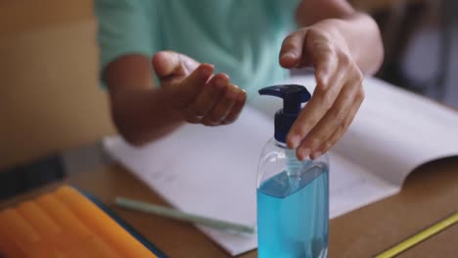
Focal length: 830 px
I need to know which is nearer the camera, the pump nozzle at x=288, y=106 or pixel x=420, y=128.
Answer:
pump nozzle at x=288, y=106
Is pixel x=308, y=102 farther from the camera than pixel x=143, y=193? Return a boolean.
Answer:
false
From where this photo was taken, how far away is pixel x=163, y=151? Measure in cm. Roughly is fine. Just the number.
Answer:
98
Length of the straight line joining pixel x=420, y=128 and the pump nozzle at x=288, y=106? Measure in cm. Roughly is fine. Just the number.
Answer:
32
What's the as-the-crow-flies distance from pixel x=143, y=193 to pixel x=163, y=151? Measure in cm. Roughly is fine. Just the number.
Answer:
10
